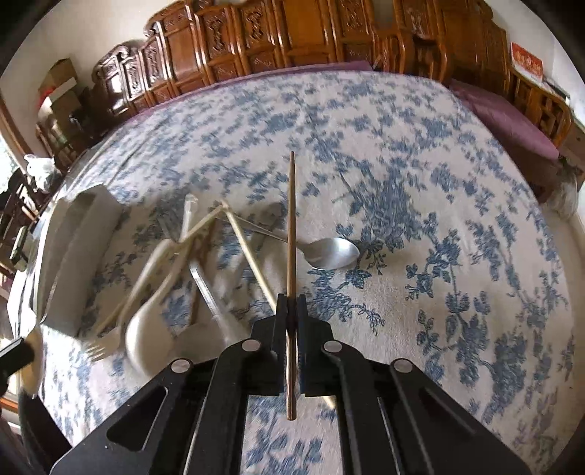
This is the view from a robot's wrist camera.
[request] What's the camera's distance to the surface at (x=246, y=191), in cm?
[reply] 22.0 cm
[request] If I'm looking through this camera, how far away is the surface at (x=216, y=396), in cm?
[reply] 5.3 cm
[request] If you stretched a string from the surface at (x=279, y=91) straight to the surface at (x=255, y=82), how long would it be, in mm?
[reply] 145 mm
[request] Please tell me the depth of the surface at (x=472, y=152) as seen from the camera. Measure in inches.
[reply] 8.1 in
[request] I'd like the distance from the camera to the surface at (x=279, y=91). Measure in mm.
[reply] 374 mm
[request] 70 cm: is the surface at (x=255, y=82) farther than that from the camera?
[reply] no
